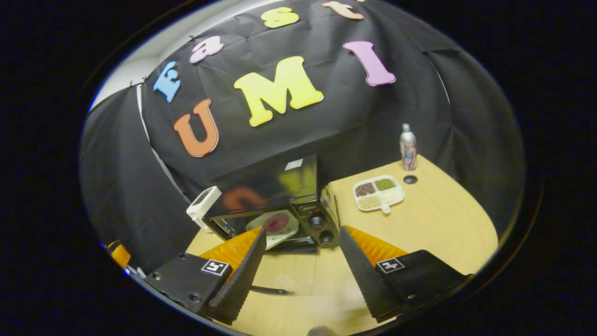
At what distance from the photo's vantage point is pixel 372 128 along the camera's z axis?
0.562 meters

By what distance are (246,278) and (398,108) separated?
0.749 metres

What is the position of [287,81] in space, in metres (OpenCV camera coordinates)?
(-0.051, -0.419, 0.517)

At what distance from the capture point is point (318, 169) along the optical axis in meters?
0.391

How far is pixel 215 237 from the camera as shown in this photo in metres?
0.559

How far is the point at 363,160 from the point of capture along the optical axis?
63.4 centimetres

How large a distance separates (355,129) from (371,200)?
0.333 metres

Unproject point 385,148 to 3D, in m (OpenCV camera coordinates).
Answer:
(0.388, -0.116, 0.595)

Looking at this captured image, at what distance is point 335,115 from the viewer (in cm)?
55.8

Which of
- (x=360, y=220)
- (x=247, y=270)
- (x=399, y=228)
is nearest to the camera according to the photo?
(x=247, y=270)

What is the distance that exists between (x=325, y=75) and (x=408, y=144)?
1.460 ft

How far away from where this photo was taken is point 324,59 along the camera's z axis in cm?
45.4

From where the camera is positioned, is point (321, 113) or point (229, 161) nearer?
point (321, 113)

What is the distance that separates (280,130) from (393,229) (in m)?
0.582

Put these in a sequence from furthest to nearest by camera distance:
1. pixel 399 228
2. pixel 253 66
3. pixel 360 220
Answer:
pixel 253 66, pixel 360 220, pixel 399 228

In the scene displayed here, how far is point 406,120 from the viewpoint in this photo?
518mm

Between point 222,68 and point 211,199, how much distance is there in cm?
73.7

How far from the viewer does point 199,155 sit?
693mm

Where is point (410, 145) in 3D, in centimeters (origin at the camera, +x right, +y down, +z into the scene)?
(40.8, -10.6, 43.4)

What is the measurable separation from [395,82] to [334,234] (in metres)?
0.716

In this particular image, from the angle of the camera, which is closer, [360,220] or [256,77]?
[360,220]

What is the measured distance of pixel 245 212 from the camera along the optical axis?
0.309m

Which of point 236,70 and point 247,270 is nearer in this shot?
point 247,270
